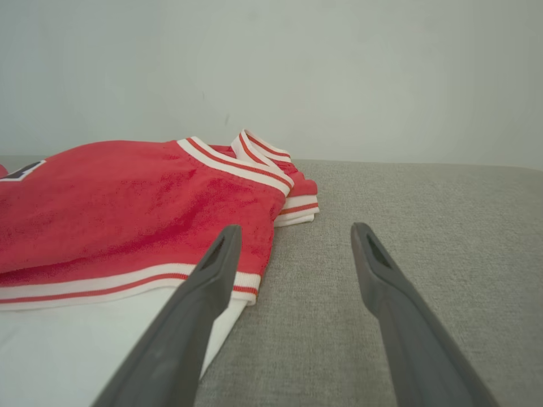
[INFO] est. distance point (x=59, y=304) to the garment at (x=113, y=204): 6.4 cm
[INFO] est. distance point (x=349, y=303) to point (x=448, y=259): 8.2 cm
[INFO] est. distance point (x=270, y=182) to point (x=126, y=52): 41.1 cm
